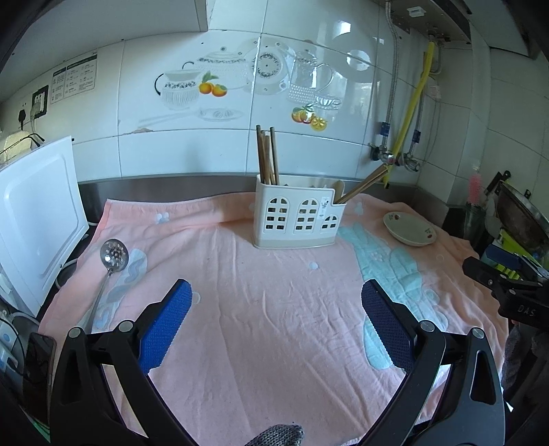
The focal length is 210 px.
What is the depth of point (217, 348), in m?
0.23
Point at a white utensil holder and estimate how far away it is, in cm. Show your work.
Pixel: (298, 214)
Endpoints: (299, 176), (299, 247)
Size in the image = 247 - 176 = 71 px
True size ≈ 15.3 cm
Distance from the camera = focal length · true size / size in the image = 210 · 15.3 / 71 = 45.3 cm
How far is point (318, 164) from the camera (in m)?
0.55
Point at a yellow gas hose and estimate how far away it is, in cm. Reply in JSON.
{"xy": [397, 146], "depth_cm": 55.8}
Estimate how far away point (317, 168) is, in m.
0.56
